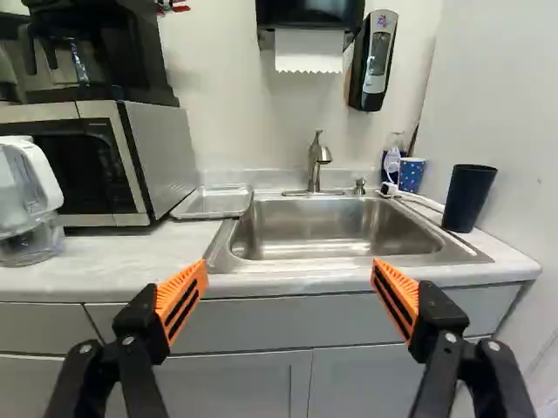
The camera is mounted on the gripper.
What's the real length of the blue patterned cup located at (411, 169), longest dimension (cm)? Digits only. 12.8
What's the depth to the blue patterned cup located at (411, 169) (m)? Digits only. 0.773
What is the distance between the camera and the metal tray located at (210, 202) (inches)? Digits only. 29.2
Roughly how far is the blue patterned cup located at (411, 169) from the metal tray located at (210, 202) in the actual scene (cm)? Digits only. 75.1
